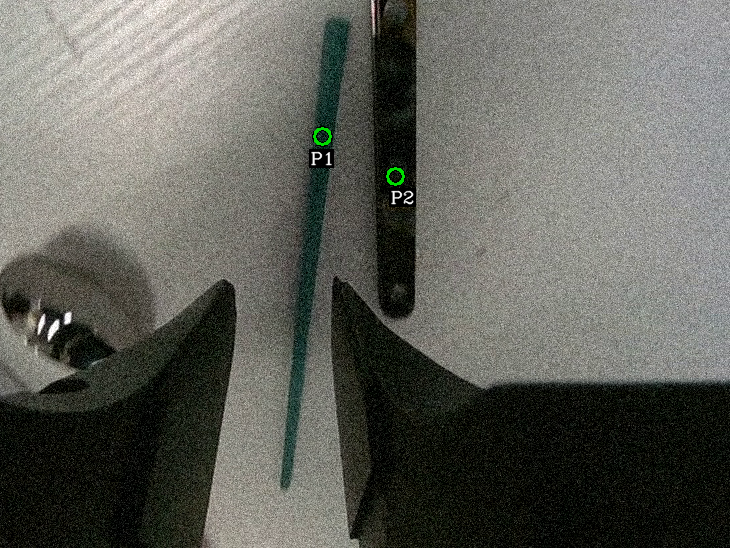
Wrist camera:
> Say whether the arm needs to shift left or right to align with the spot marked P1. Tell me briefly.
Going by the photo, right.
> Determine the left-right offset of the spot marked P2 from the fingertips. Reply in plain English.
35 mm right to line up with the spot marked P2.
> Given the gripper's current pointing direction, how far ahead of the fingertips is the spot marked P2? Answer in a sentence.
The spot marked P2 is 38 mm ahead.
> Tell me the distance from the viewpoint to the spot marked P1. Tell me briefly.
Looks like 168 mm.
